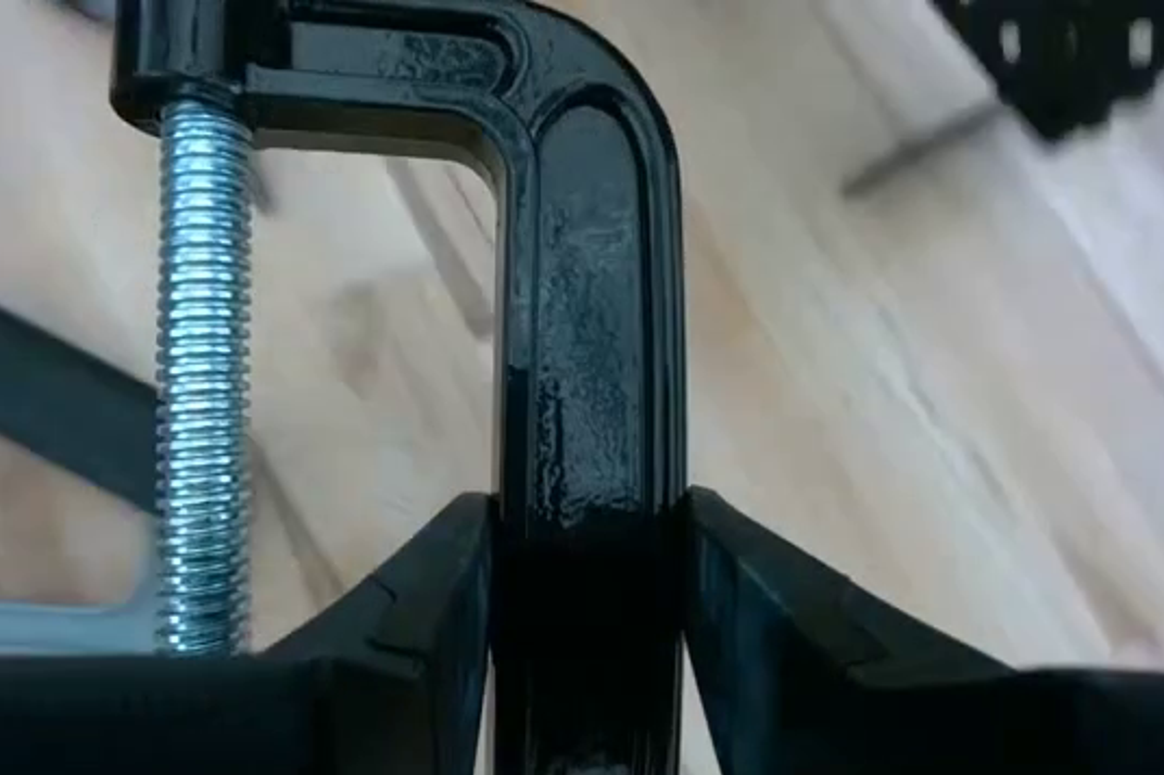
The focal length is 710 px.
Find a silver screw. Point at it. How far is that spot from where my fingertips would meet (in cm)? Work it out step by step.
Where the fingertips would meet: pixel (590, 514), depth: about 10.9 cm
Silver screw: pixel (205, 140), depth: about 9.4 cm
Forward = object depth - fingertip depth = 9.4 - 10.9 = -1.5 cm
Right of the fingertips: about -5.3 cm
Down from the fingertips: about -5.3 cm
Total distance = sqrt(forward^2 + right^2 + down^2) = sqrt((-1.5)^2 + (-5.3)^2 + (-5.3)^2) = 7.6 cm
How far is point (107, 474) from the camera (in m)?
0.17
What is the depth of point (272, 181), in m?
0.22
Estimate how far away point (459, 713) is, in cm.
7.5
